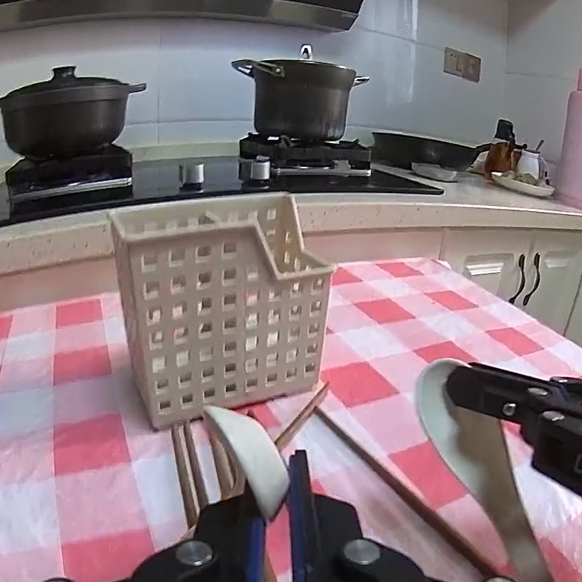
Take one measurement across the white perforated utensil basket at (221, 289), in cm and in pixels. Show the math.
Physical size ≈ 15.9 cm
Opposite edges: (215, 200), (243, 403)
Size in pixels = √((243 - 215)² + (403 - 200)²) = 205 px
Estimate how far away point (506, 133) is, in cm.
104.2
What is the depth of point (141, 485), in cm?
27.5
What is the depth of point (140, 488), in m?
0.273
